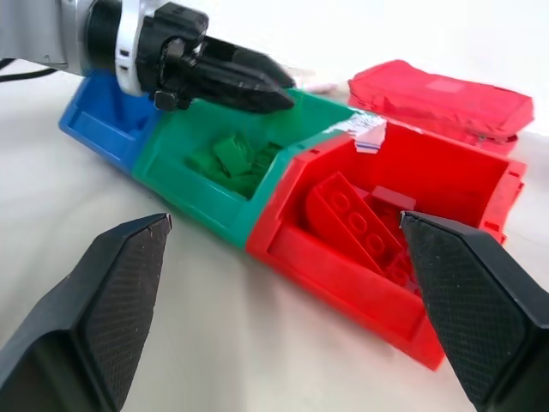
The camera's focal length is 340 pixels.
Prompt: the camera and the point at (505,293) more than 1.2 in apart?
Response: yes

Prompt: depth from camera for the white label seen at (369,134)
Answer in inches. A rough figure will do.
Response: about 10 in

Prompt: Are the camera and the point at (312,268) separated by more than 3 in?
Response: yes

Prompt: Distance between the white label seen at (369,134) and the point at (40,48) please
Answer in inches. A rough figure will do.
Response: about 9 in

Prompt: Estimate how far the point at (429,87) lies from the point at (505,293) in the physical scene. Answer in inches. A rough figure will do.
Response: about 20 in

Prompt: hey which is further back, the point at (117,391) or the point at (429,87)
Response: the point at (429,87)

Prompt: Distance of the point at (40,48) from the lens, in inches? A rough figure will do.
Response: about 8 in

